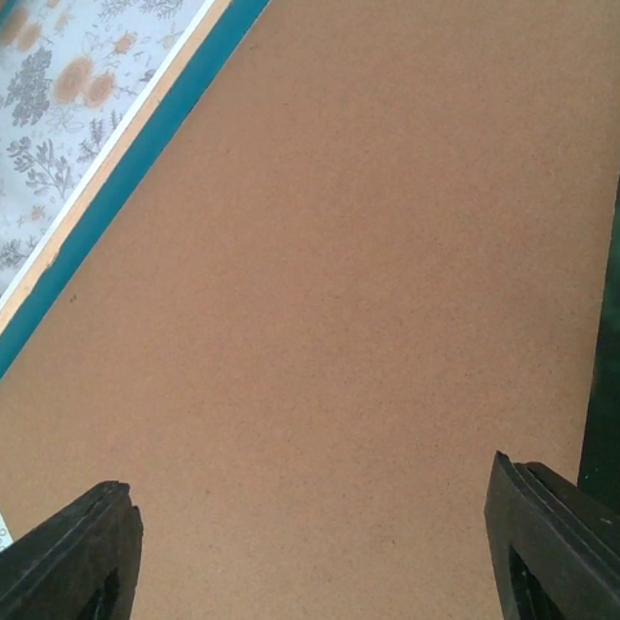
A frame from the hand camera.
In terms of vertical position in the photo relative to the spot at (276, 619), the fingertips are further up.
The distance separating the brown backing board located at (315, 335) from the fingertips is 6 in.
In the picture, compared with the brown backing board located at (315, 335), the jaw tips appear lower.
